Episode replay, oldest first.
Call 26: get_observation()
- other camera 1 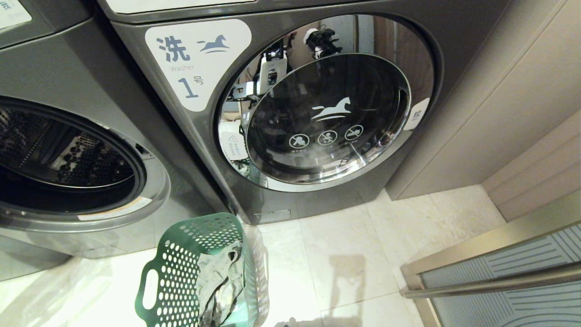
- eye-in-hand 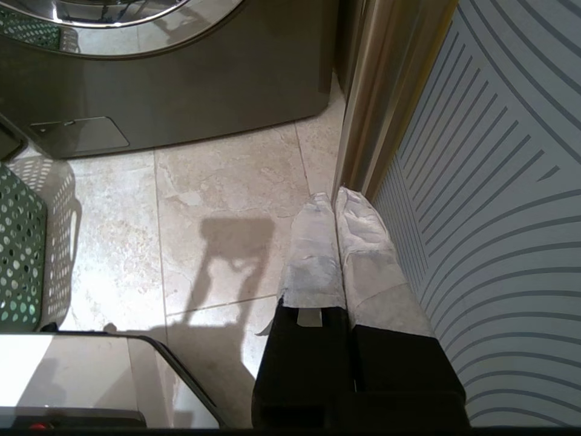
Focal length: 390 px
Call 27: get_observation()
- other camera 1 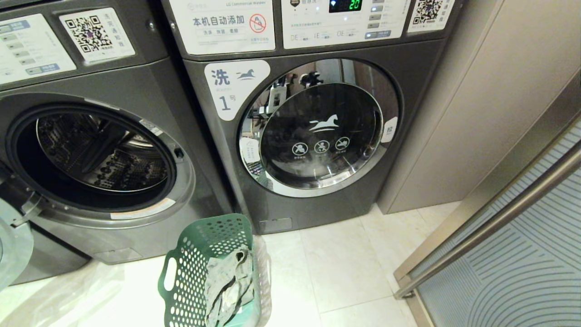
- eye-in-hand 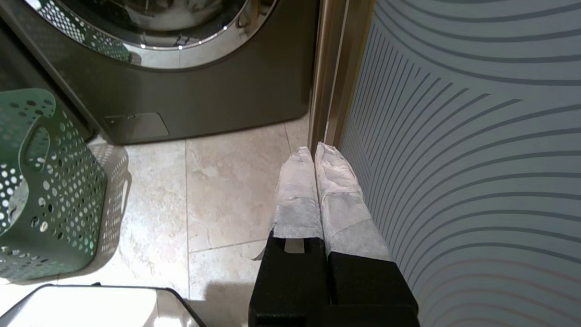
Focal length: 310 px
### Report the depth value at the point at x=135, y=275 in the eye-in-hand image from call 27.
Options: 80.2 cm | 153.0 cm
80.2 cm

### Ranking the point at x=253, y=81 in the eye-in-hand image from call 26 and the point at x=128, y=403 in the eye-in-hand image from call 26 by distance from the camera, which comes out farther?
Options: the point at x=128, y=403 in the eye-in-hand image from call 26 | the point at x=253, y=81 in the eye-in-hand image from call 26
the point at x=253, y=81 in the eye-in-hand image from call 26

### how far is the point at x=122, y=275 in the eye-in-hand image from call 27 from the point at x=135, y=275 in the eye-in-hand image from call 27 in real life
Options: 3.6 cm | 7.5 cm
3.6 cm

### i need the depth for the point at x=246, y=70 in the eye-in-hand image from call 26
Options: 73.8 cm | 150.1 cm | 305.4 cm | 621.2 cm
73.8 cm

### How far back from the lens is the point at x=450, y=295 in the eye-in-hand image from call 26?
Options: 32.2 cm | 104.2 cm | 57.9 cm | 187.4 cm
32.2 cm

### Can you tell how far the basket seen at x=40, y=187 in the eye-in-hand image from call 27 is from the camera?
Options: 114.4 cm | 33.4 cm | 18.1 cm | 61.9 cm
61.9 cm

